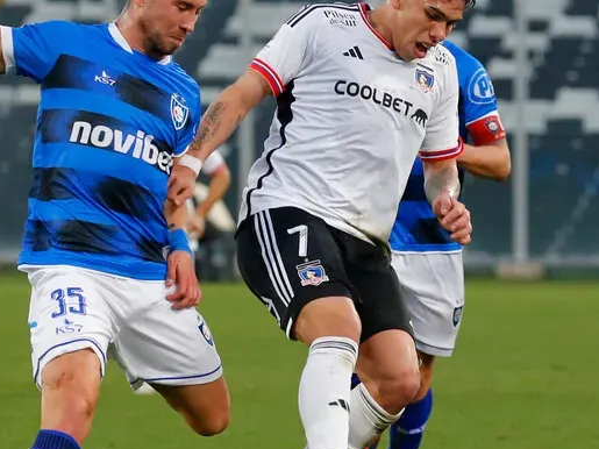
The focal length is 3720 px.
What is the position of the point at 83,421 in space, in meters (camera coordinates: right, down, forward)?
(-0.64, 0.58, 10.96)

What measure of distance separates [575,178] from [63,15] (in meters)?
9.02

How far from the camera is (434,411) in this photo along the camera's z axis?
22760 mm

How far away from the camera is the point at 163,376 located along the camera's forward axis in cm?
1209

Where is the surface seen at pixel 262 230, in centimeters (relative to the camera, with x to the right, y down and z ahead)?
(-12, 2, 1232)

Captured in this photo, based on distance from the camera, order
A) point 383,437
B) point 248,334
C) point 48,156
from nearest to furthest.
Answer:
1. point 48,156
2. point 383,437
3. point 248,334

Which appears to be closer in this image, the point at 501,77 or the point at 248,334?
the point at 248,334

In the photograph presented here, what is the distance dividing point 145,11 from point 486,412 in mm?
11241

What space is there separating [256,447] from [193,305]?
713 cm

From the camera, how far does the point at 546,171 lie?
6060cm

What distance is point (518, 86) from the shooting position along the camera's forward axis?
199 feet

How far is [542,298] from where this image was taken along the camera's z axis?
47347 mm

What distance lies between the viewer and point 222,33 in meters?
61.8

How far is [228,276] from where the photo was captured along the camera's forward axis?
56.2m

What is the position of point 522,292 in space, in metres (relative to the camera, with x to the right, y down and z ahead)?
(3.01, 0.92, 50.19)

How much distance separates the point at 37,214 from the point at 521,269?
48.8 metres

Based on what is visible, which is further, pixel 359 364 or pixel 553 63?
pixel 553 63

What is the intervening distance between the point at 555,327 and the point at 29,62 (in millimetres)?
25943

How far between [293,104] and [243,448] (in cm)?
674

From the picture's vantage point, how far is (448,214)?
1242cm

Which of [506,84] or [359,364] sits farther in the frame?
[506,84]

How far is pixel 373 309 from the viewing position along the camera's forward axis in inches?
486

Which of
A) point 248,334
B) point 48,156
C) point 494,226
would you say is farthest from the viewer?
point 494,226
